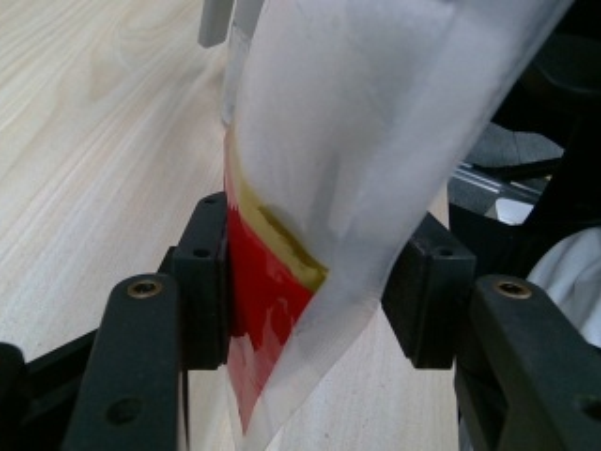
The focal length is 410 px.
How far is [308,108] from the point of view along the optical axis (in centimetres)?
6.4

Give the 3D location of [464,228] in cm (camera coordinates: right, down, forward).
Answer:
(15.0, 0.3, 38.2)

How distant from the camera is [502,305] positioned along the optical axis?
0.07 m

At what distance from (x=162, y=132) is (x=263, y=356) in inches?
7.93

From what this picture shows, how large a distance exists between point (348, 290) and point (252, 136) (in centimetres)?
3.5

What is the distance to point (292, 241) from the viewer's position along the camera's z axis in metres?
0.07

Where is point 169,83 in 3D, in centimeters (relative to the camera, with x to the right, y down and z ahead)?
(-9.1, -9.9, 27.8)

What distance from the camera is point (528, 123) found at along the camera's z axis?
1.38 meters

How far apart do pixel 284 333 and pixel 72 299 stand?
0.14 m

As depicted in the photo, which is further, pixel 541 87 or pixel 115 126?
pixel 541 87

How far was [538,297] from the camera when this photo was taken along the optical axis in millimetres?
75

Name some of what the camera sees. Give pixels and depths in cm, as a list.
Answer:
- bag (352,141): 6.2 cm

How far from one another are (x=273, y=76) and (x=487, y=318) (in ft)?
0.18

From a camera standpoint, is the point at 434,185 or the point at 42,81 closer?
the point at 434,185

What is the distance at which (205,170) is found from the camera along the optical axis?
24.1 centimetres

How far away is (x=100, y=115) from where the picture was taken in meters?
0.24

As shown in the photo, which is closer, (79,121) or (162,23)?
(79,121)

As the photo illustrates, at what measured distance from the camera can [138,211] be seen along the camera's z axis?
211 mm
